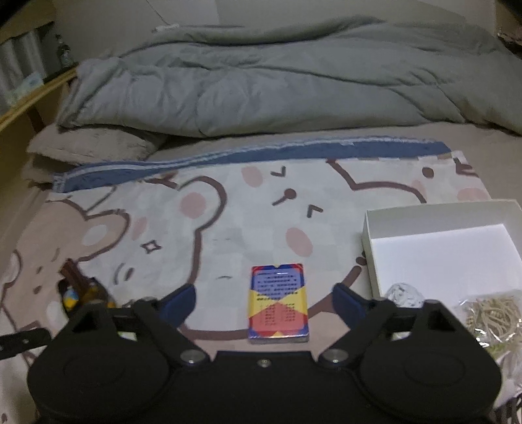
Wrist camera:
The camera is 26.5 cm above the bed.
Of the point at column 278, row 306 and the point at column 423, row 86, the point at column 278, row 306 is lower.
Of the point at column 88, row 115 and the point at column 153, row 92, the point at column 88, row 115 is higher.
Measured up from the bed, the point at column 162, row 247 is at 0.0 cm.
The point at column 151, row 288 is 0.0 cm above the bed.
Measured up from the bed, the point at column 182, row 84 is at 8.6 cm.
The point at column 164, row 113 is 5.5 cm above the bed.
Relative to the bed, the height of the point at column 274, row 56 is 9.2 cm.
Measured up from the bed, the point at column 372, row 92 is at 3.0 cm.
